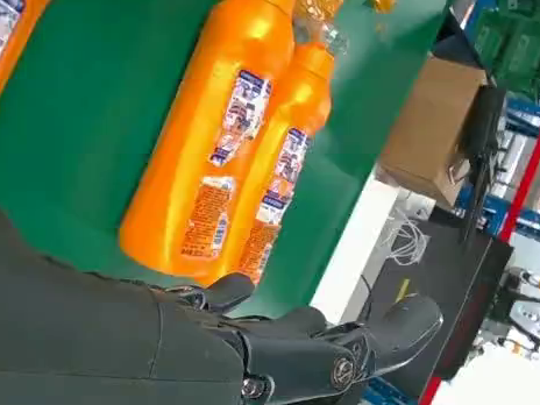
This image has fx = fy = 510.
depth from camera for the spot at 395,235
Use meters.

1.097 metres.

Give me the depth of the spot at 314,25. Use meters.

0.551 metres.

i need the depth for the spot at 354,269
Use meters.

0.872 metres.

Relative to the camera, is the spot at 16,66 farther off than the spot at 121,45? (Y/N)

N.

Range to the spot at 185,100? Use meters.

0.407 metres.

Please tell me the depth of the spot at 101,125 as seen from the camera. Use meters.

0.390 metres.

